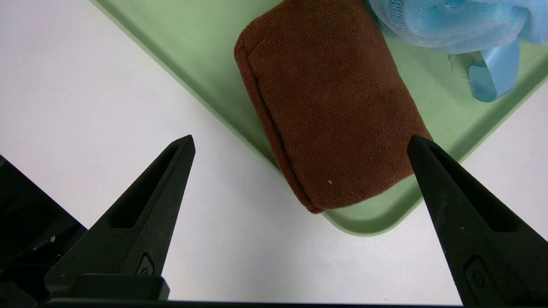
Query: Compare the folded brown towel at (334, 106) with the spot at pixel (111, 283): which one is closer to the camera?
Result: spot at pixel (111, 283)
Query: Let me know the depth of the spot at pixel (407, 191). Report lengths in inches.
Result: 8.2
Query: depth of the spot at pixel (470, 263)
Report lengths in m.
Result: 0.077
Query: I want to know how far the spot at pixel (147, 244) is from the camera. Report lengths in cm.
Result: 7.5
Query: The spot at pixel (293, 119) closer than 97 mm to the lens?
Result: no
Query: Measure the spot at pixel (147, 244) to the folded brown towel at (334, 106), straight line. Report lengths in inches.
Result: 4.4
